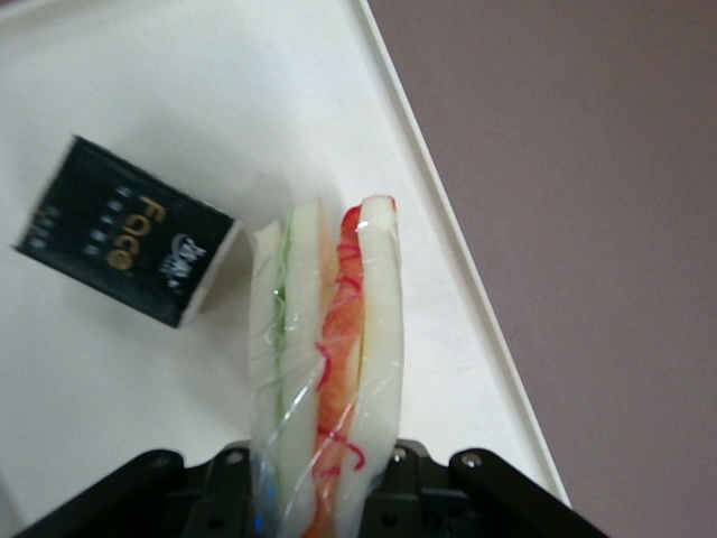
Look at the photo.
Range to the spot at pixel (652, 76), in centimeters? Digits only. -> 23.0
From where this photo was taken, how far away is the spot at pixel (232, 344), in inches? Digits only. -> 8.4
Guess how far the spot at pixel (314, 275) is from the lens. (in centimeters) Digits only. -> 12.4
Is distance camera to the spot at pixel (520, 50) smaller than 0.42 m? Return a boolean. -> true
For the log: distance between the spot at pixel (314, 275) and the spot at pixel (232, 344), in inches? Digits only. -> 4.3
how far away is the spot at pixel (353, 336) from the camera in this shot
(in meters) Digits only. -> 0.117
